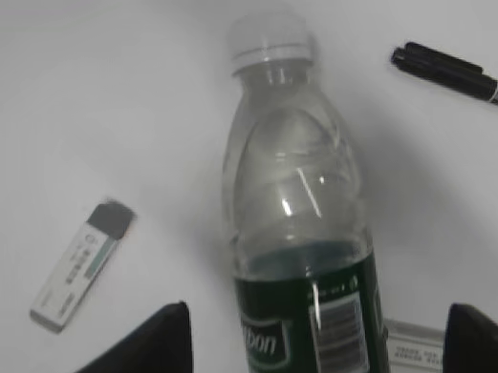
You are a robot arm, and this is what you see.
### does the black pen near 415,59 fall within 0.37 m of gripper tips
yes

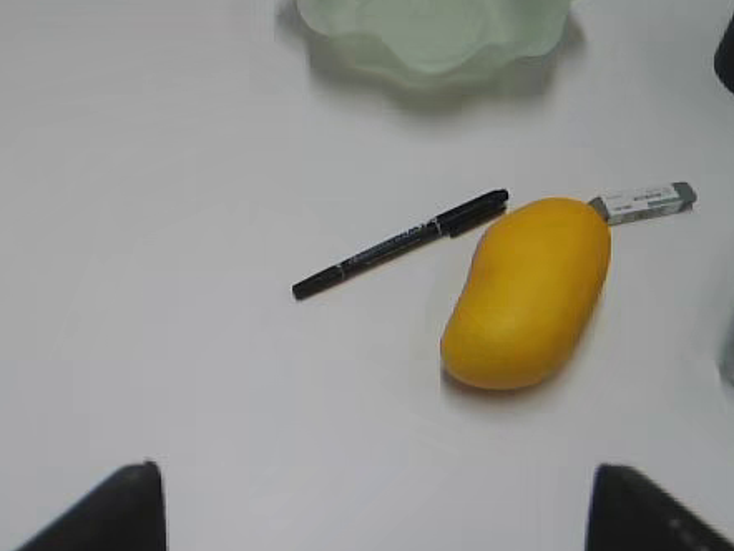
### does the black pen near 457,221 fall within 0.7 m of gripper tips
yes

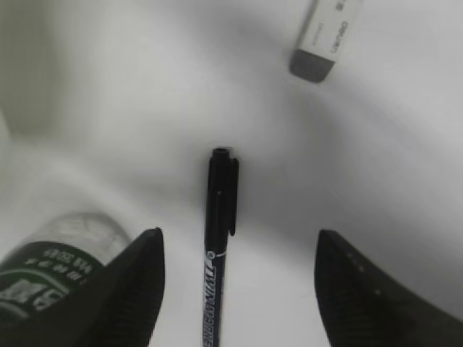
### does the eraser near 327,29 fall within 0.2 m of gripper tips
yes

